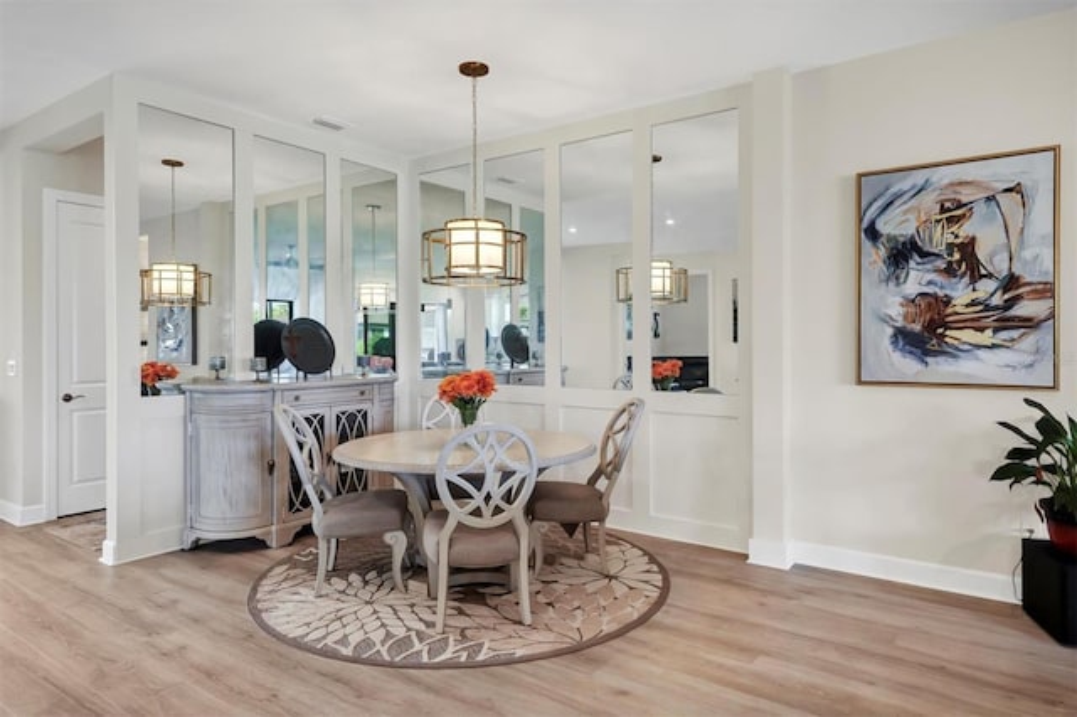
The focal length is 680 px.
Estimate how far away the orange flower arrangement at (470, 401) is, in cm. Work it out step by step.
Edges: (452, 406), (491, 372)
True size ≈ 26.3 cm
Size in pixels = sqrt((491 - 452)^2 + (406 - 372)^2) = 52 px
Depth = focal length * true size / size in pixels = 680 * 26.3 / 52 = 343.9 cm
